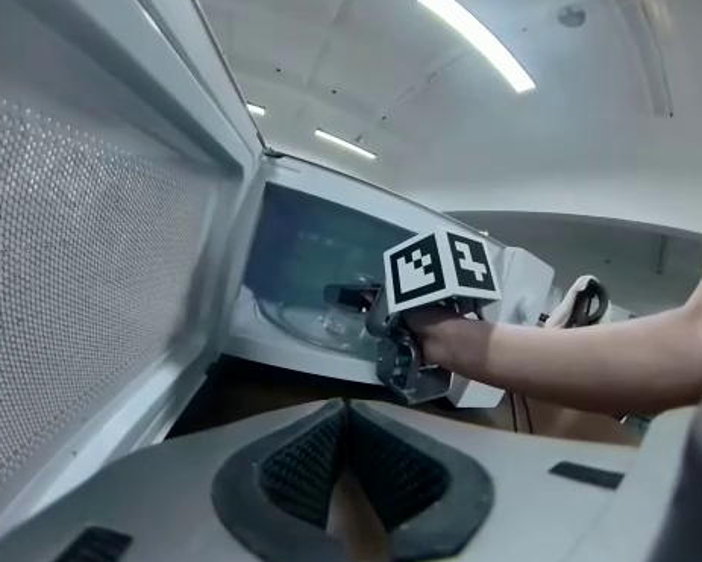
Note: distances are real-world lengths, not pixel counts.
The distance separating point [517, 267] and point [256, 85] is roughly 5.49m.
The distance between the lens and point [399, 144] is 4.48m.
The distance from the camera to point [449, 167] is 3.76m.
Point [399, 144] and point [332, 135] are 1.43m apart.
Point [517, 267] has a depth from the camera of 0.28m.
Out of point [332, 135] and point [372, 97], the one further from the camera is point [332, 135].
